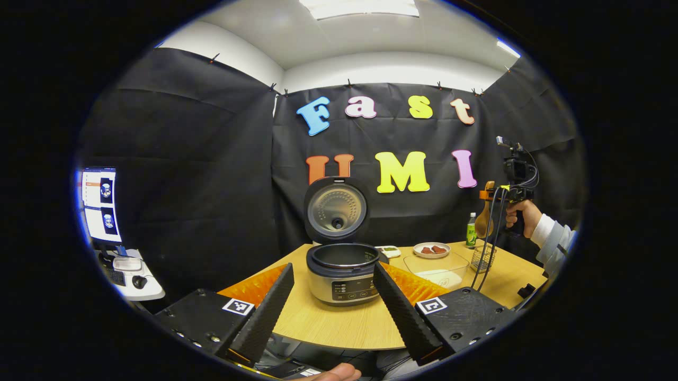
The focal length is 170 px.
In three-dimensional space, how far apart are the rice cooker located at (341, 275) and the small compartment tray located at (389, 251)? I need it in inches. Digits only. 21.4
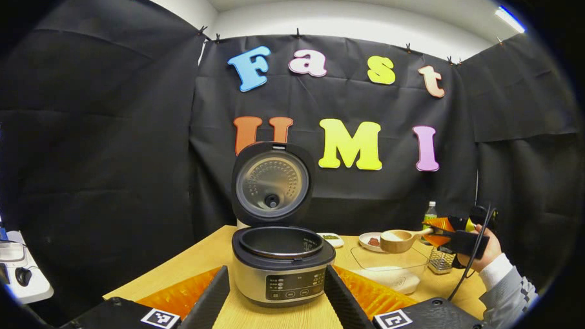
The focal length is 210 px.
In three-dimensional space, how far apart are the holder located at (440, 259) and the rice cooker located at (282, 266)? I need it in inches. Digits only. 20.0
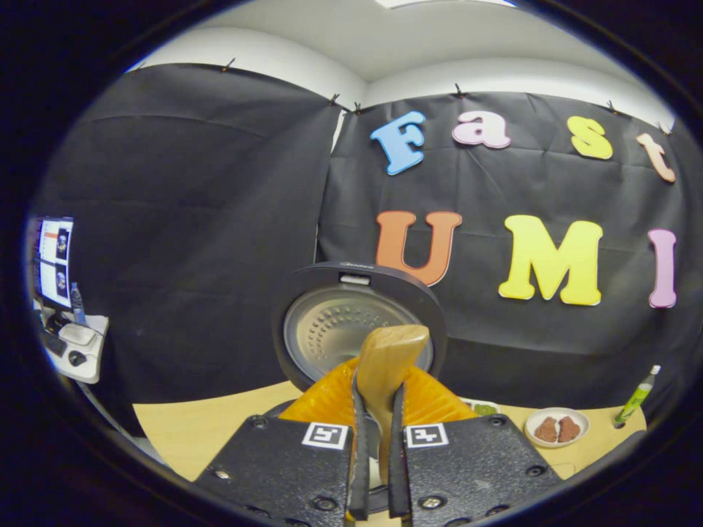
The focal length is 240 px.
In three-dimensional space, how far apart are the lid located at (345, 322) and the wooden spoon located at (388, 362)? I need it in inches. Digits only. 5.6
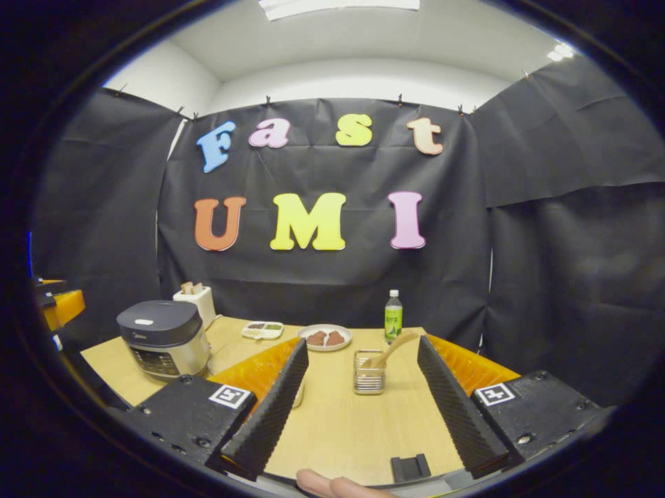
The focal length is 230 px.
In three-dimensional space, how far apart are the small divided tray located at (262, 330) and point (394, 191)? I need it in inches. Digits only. 35.8
